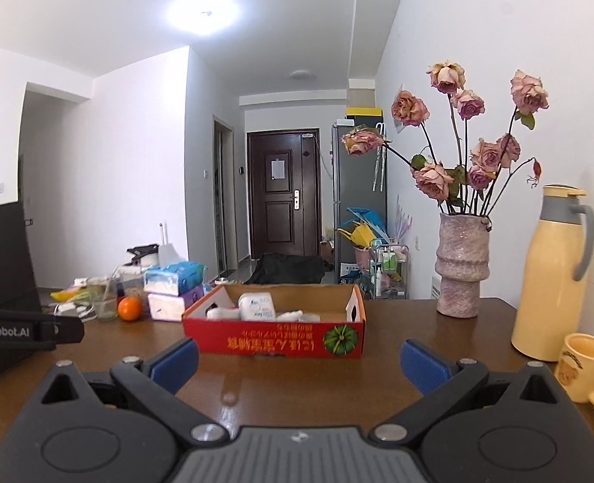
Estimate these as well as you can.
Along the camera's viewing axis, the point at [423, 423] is 5 cm out.
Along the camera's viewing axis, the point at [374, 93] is 354 cm out.
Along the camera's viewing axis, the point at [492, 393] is 7 cm out.
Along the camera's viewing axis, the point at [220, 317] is 47 cm out.
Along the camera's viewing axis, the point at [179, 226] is 293 cm out.
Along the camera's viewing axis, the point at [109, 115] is 285 cm out.
